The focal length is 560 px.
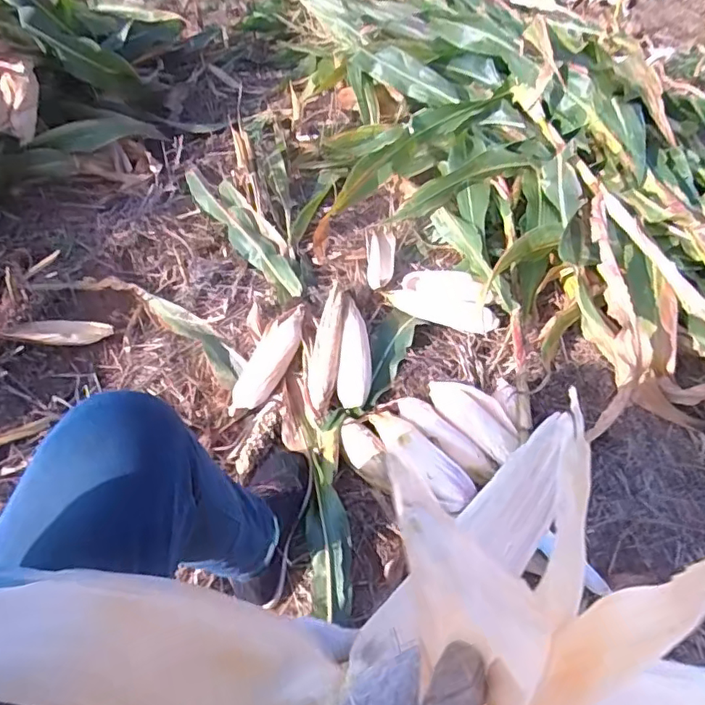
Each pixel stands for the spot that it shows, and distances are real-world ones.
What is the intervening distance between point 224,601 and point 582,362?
974 mm

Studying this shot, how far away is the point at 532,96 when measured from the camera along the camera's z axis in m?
1.530

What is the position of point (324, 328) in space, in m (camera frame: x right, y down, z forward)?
(-0.056, -0.047, 1.124)

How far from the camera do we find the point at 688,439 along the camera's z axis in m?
1.005

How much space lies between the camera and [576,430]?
0.746 ft

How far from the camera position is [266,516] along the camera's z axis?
79.4cm

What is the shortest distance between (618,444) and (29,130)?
174.8 centimetres

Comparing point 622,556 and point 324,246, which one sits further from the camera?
point 324,246

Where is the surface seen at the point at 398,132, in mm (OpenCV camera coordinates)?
(129, -617, 1583)

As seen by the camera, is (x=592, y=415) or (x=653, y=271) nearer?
(x=592, y=415)

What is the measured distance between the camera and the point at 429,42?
73.44 inches

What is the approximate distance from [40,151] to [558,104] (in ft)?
4.753

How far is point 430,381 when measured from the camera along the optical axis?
1086 millimetres

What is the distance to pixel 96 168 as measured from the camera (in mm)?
1570

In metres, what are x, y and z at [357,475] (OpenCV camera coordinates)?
(0.009, 0.208, 0.953)

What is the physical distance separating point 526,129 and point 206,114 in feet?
4.157

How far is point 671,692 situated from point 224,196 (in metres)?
1.482

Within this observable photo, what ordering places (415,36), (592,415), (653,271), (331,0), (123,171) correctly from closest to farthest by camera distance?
(592,415)
(653,271)
(123,171)
(415,36)
(331,0)

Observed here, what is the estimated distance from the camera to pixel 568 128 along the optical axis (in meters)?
1.531

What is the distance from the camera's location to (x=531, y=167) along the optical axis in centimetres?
141.9

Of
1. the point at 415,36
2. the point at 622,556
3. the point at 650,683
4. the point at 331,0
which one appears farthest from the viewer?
the point at 331,0

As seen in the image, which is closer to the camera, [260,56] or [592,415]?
[592,415]

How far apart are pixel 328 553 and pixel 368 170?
1.012 m
